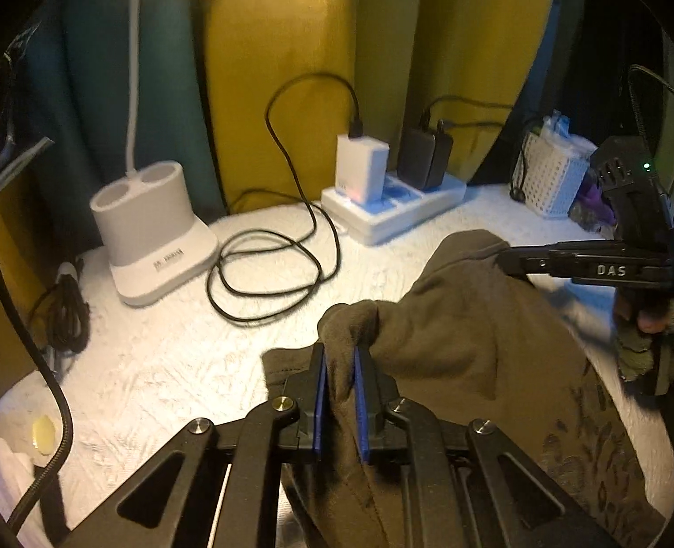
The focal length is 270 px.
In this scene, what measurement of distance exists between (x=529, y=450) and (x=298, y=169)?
29.7 centimetres

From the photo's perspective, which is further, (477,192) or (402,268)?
(477,192)

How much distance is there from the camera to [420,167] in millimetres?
262

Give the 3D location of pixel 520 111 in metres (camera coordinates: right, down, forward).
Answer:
(0.255, -0.232, 0.262)

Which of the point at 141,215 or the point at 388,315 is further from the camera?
the point at 141,215

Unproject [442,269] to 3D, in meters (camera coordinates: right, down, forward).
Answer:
(0.070, -0.003, 0.170)

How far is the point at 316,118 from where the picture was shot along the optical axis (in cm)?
21.3

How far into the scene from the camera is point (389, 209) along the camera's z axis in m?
0.245

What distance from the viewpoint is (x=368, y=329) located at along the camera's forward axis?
13.9cm

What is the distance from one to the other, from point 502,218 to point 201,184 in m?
0.365

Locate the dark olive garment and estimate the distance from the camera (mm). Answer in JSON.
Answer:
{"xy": [466, 336], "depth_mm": 147}

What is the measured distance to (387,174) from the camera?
30.0 cm

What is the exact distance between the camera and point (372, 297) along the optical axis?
0.201 meters

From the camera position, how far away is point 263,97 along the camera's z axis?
18.7cm

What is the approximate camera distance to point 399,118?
0.845 feet

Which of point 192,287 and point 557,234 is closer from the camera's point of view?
point 192,287

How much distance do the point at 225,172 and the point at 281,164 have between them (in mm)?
58

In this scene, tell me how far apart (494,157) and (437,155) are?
0.566ft

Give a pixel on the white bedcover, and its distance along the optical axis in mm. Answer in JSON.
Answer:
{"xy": [175, 358], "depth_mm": 147}
